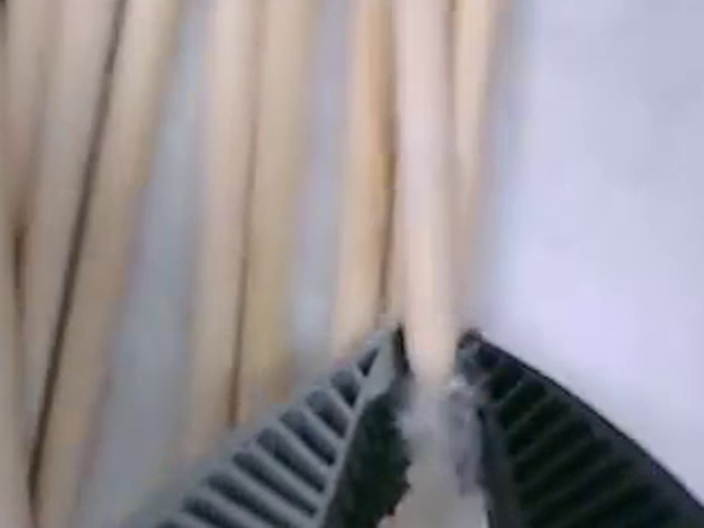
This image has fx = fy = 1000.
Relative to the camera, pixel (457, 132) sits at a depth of 0.11 m.
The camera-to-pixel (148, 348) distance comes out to 0.14 m.
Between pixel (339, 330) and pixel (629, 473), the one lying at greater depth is pixel (339, 330).
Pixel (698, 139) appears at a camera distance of 0.11 m.
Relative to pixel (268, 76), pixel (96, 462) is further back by 0.03 m.
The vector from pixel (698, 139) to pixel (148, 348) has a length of 0.08 m.
